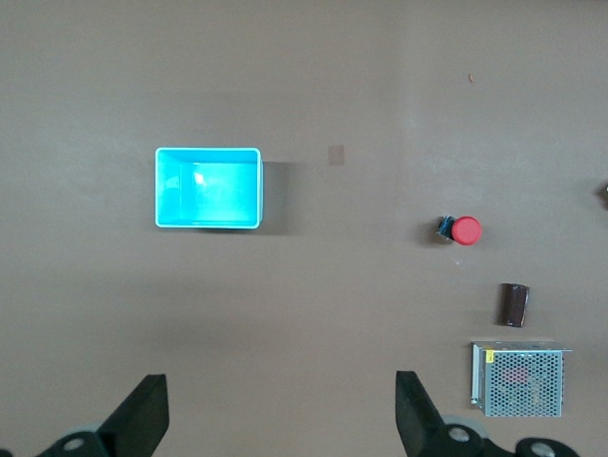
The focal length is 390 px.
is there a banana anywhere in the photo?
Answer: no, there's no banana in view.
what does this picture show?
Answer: it's a view down onto a plain grey-brown surface with a few scattered objects, and dark gripper parts poke in at the bottom edge.
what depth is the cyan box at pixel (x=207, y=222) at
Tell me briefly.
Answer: Roughly 571 millimeters from the viewpoint.
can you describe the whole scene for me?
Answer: a bright turquoise rectangular bin sits on the left of a grey-brown surface. on the right there's a round red-topped object, a small dark cylinder-like item and a metal box with a perforated face. black gripper fingers show along the bottom edge.
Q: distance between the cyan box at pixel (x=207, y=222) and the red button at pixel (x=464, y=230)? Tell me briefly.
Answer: Just about 360 millimeters.
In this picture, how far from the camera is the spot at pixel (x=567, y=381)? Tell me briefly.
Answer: Somewhere near 575 millimeters.
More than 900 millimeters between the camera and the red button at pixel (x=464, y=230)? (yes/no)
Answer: No.
